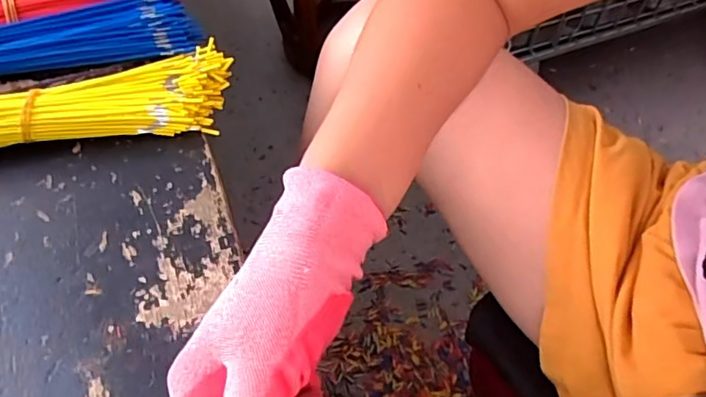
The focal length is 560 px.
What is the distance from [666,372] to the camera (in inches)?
13.29

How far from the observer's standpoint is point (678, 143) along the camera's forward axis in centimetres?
113.7

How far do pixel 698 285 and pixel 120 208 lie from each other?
361 mm

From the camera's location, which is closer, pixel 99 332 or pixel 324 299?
pixel 324 299

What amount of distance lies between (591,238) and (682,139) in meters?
0.86

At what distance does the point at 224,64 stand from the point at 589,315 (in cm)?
32.8

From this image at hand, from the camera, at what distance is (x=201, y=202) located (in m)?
0.36

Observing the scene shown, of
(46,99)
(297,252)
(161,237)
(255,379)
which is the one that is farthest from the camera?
(46,99)

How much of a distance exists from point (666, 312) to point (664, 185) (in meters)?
0.13

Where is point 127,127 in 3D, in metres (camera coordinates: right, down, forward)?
(-0.163, -0.051, 0.386)

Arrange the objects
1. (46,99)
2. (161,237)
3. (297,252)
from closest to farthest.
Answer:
1. (297,252)
2. (161,237)
3. (46,99)

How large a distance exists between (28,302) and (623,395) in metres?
0.36

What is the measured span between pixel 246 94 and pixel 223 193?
878 mm

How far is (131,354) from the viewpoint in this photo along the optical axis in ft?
1.00

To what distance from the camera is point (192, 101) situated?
396mm

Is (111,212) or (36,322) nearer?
(36,322)

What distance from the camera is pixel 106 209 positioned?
1.181 feet

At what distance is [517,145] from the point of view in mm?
467

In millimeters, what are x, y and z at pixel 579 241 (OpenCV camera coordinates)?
(166, 31, 428)

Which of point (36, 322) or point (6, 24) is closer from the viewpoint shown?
point (36, 322)

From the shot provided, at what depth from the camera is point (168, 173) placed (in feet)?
1.24

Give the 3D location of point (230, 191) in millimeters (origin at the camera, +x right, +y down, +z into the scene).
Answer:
(-230, -14, 1018)

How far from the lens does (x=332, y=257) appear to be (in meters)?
0.24
